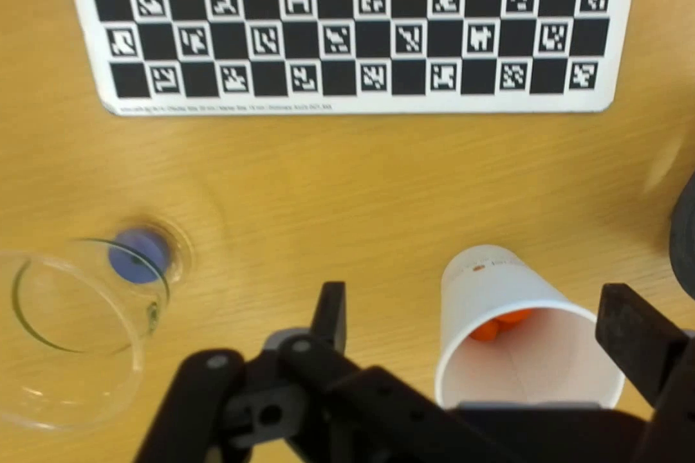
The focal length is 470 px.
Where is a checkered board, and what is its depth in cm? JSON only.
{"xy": [192, 56], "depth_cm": 26.6}
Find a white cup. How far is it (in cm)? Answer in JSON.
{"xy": [544, 364], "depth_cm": 27.7}
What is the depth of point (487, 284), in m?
0.24
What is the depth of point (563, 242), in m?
0.31
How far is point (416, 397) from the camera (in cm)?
9.0
